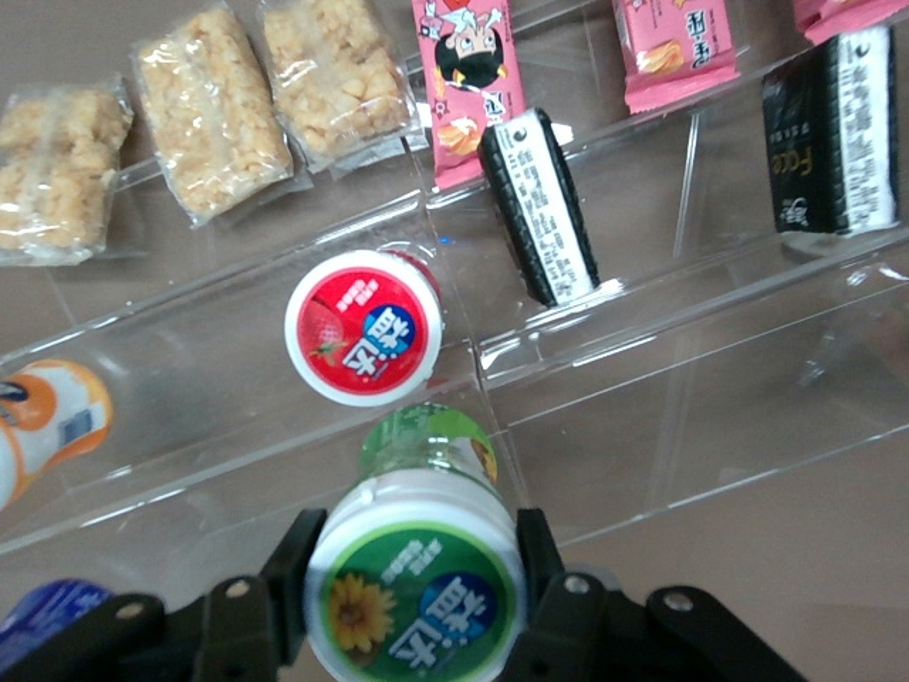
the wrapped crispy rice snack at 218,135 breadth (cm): 7
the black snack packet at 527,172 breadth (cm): 3
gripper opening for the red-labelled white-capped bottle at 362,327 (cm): 5
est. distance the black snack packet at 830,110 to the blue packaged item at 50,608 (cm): 35
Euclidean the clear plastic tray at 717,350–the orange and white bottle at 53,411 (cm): 37
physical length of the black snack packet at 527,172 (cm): 7
